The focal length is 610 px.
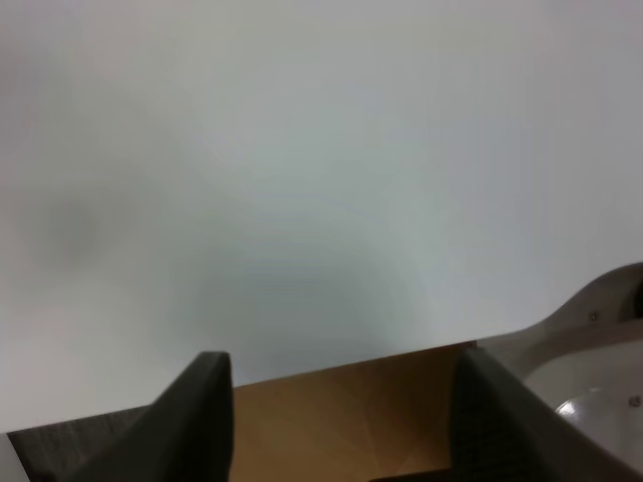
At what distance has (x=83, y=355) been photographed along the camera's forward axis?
274 millimetres

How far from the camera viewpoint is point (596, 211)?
25.5 cm

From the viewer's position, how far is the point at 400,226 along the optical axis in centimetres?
25.7

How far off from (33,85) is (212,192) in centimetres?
8.1

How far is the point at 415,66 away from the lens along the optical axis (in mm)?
241

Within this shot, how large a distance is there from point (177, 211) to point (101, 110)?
0.049m

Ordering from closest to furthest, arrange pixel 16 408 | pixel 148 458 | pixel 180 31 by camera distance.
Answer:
pixel 148 458, pixel 180 31, pixel 16 408

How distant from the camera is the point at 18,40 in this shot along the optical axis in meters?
0.240

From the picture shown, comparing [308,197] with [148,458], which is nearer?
[148,458]

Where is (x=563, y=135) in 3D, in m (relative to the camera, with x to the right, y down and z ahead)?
(0.095, -0.044, 0.247)

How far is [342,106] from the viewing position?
0.245 m

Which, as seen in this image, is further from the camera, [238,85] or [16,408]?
[16,408]

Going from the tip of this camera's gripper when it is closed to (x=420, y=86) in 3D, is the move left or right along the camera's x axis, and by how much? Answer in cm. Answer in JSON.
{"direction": "right", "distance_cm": 3.4}

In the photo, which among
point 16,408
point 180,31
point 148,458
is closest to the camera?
point 148,458

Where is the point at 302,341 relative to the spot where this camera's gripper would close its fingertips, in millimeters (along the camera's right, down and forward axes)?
(-14, 13, 148)

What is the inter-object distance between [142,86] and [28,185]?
64 millimetres

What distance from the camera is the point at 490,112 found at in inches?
9.65

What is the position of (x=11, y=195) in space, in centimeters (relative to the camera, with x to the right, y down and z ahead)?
(-13.1, -2.1, 25.6)

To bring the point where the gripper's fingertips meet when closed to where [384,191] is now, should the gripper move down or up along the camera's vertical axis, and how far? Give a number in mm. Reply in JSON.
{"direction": "up", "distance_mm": 53}

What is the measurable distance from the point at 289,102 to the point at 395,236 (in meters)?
0.070

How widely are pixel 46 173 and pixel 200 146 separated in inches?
2.55

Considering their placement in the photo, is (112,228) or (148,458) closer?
(148,458)

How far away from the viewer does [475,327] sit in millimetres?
268

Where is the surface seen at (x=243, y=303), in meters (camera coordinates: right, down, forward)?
(-0.037, 0.026, 0.267)

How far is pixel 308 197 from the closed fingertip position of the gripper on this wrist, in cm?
14.0

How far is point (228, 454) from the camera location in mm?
119

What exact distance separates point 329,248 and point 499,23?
11.1 cm
